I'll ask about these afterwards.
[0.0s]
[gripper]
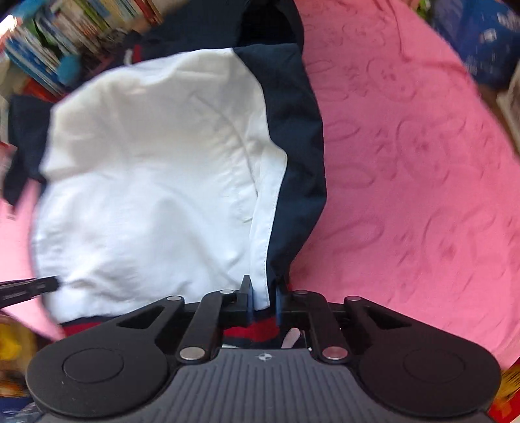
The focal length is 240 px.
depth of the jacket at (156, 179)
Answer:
161 millimetres, roughly.
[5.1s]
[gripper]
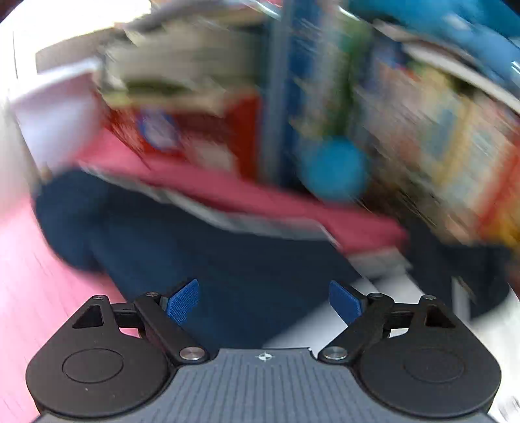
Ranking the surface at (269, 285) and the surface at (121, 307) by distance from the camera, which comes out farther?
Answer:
It would be the surface at (269, 285).
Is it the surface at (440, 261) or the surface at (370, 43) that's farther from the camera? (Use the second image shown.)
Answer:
The surface at (440, 261) is the farther one.
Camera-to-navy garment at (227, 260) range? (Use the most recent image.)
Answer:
Maybe 285 millimetres.
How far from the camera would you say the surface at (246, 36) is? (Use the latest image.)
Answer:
Approximately 216 millimetres.
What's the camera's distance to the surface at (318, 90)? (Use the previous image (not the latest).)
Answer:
The surface at (318, 90) sits about 234 millimetres away.
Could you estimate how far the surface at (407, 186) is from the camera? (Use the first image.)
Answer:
193 millimetres, roughly.
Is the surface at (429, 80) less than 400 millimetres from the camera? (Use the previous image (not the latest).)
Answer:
yes
